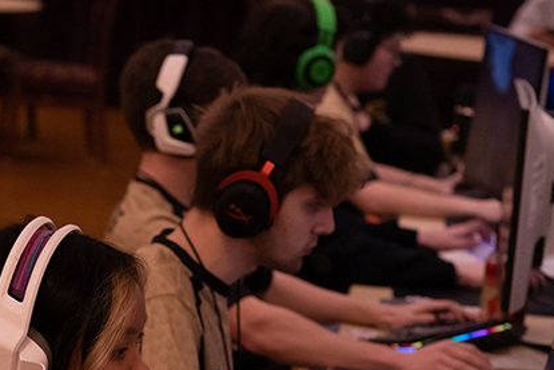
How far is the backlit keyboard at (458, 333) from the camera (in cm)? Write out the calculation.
Endpoints: (374, 343), (524, 330)
Real size ≈ 30.9 cm
Size in the image = √((524 − 374)² + (343 − 330)²) = 151 px
Focal length ≈ 3050 px
Distance = focal length × real size ÷ size in the image = 3050 × 30.9 ÷ 151 = 624.1 cm
